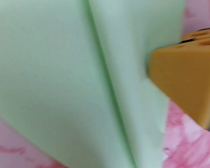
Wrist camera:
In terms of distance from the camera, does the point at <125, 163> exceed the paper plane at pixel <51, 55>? Yes
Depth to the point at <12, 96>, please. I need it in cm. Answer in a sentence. The point at <12, 96> sits 7.1 cm from the camera.
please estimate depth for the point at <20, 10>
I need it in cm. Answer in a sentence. The camera is separated from the point at <20, 10> by 6.8 cm.
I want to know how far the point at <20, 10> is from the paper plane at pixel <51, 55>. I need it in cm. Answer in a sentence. A straight line from the point at <20, 10> to the paper plane at pixel <51, 55> would be 2.3 cm long.
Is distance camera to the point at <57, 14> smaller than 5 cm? No
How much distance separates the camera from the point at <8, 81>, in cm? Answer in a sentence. The range from the camera to the point at <8, 81> is 7.0 cm.
